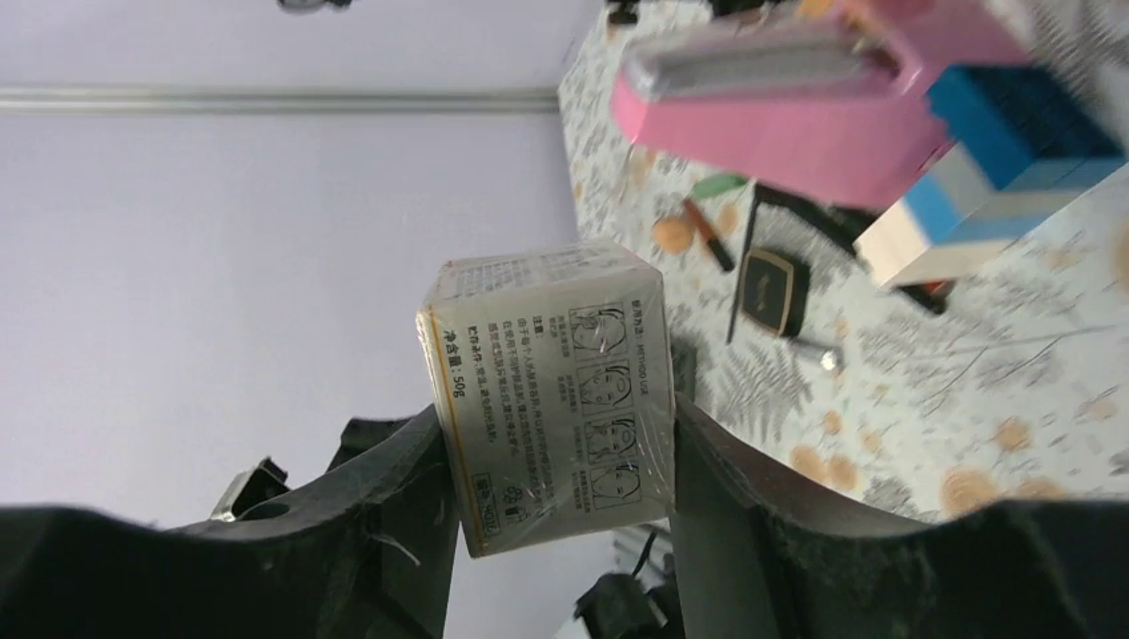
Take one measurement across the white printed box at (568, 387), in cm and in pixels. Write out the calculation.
True size ≈ 4.6 cm
Endpoints: (440, 414), (670, 366)
Size in the image = √((670 − 440)² + (414 − 366)²) = 235 px
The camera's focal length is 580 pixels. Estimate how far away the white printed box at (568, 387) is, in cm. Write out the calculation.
Depth = focal length × true size ÷ size in the image = 580 × 4.6 ÷ 235 = 11.4 cm
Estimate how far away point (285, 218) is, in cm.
87.4
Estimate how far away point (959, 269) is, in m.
0.33
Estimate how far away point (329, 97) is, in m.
0.90
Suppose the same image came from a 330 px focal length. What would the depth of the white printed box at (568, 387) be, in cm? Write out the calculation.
Depth = focal length × true size ÷ size in the image = 330 × 4.6 ÷ 235 = 6.5 cm
